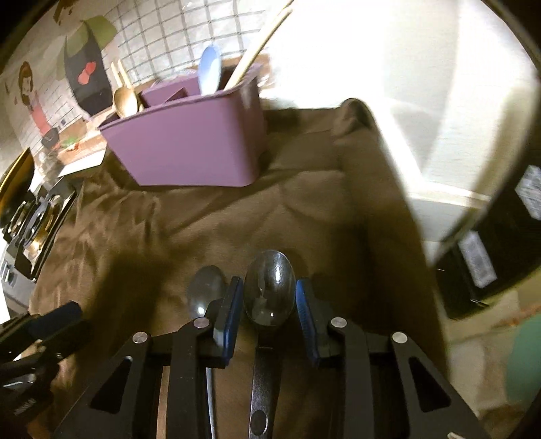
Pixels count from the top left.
camera range to the surface at x=108, y=290: 16cm
foreground pick, the surface at x=140, y=176 vs the surface at x=402, y=113: the surface at x=402, y=113
the surface at x=100, y=154 to the surface at x=376, y=80 depth separation: 16cm
the surface at x=158, y=262 depth (from camera): 17cm
dist the surface at x=108, y=290 to the surface at x=402, y=113: 35cm
viewer distance to the surface at x=340, y=118: 19cm
the surface at x=100, y=154 ↔ the surface at x=140, y=176 distance: 31cm
the surface at x=376, y=80 ↔ the surface at x=158, y=262 distance: 35cm
